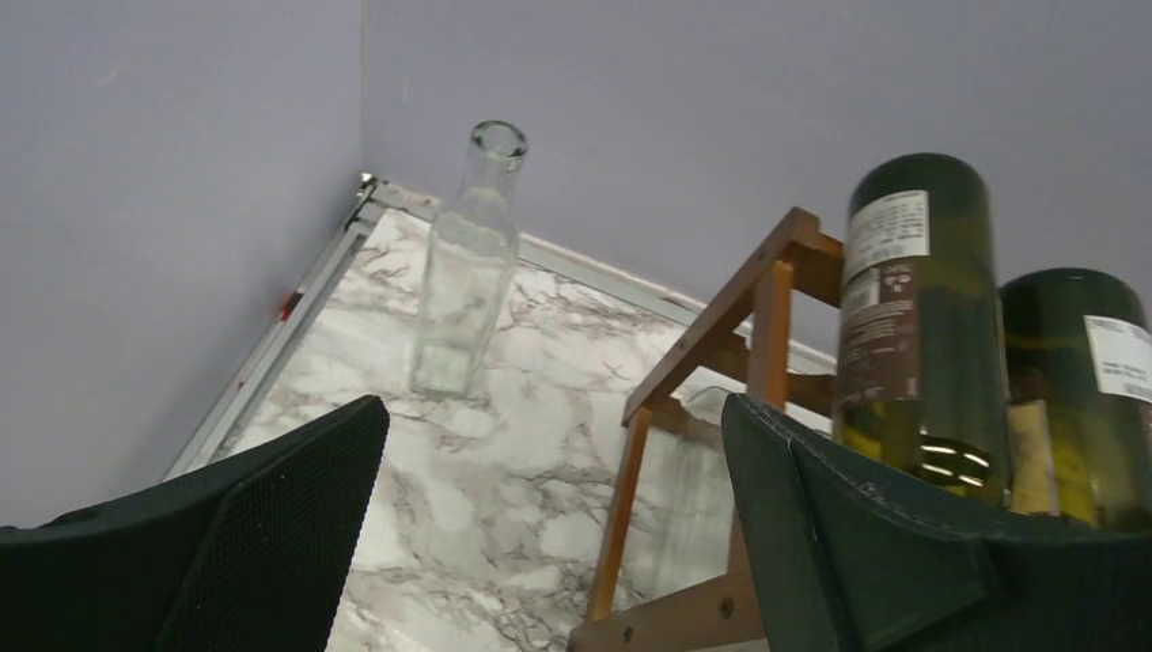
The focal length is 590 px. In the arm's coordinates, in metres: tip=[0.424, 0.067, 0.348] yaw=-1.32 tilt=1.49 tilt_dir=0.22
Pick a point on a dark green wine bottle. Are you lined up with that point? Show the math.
Dark green wine bottle: at (1077, 347)
Spot straight below the gripper: (420, 620)
Gap right in the image ≈ 0.280 m
Gap up in the image ≈ 0.089 m
Image right, in the arm's axes = (cos(yaw), sin(yaw)) = (cos(-1.32), sin(-1.32)) = (0.248, -0.969)
Image up, in the arm's axes = (-sin(yaw), cos(yaw)) = (0.969, 0.248)
Move = gap right * image right + gap up * image up = 0.280 * (0.248, -0.969) + 0.089 * (0.969, 0.248) = (0.156, -0.249) m
Goal = tip + move = (0.424, 0.067) + (0.156, -0.249) = (0.580, -0.182) m
Distance to move = sqrt(0.156^2 + (-0.249)^2) = 0.294 m
Lined up (within 0.02 m)? 0.294 >= 0.02, so no
